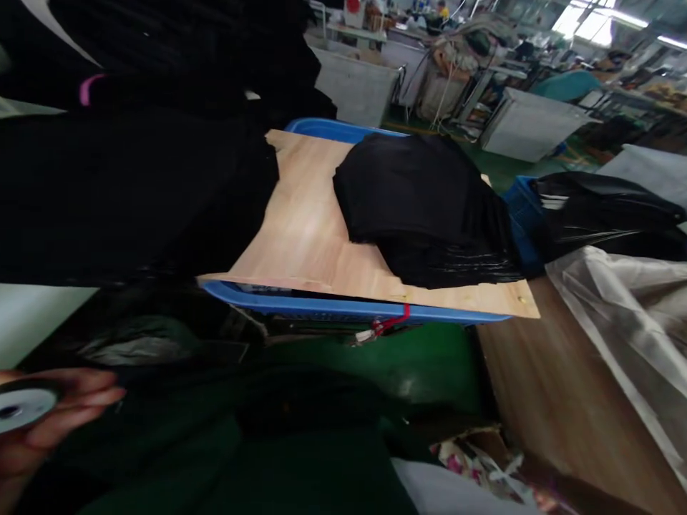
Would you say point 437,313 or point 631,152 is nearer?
point 437,313

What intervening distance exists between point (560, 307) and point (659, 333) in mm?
206

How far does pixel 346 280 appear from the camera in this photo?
313mm

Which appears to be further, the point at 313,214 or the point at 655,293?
the point at 655,293

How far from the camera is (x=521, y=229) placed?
1085mm

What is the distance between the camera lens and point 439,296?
0.30 m

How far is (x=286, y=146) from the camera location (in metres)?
0.51

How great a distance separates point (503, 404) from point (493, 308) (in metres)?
0.73

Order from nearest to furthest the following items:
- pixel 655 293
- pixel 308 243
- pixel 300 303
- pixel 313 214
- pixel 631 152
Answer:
pixel 300 303 < pixel 308 243 < pixel 313 214 < pixel 655 293 < pixel 631 152

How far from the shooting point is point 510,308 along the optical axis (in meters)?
0.30

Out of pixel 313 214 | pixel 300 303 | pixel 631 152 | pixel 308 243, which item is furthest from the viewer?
pixel 631 152

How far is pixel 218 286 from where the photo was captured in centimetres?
30.4

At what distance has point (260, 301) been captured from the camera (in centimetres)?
29.5

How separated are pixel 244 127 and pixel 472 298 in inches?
20.48

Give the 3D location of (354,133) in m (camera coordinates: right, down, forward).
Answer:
(0.036, -0.498, 0.674)

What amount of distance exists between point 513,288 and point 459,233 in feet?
0.52

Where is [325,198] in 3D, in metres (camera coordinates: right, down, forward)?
(-0.029, -0.143, 0.417)

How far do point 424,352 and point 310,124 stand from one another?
3.754 feet

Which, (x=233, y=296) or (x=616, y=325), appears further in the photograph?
(x=616, y=325)

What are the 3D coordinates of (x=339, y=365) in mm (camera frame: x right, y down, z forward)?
(-9, 556, 883)

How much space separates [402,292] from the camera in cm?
30.2

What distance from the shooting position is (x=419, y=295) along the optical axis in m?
0.30

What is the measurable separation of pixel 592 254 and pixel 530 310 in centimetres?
39.2
